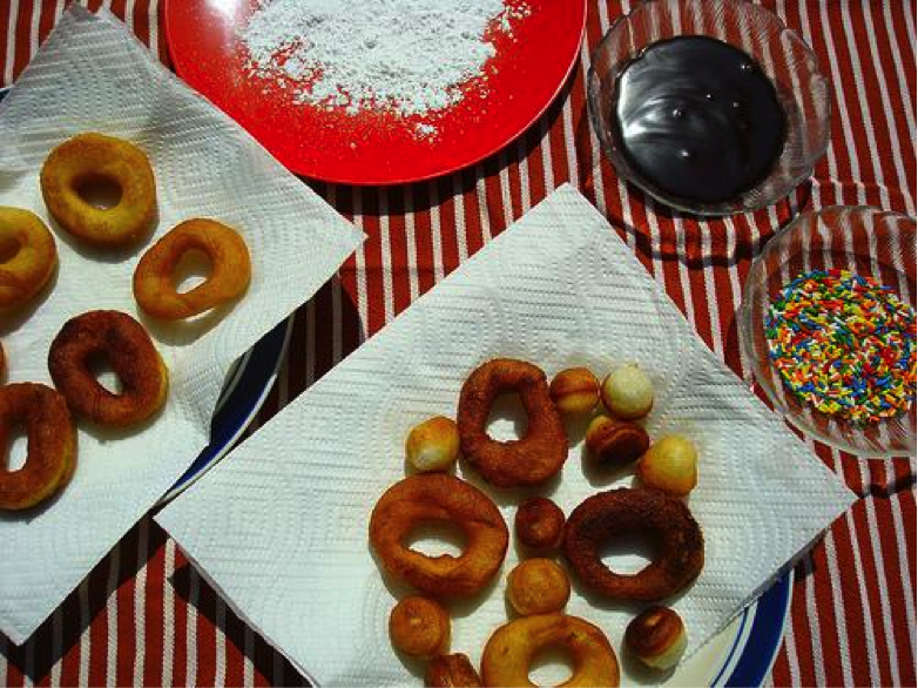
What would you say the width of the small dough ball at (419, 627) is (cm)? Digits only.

3.1

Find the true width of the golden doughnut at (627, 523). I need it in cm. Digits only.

7.7

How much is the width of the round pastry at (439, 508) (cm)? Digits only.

7.5

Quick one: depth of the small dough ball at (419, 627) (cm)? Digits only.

74.6

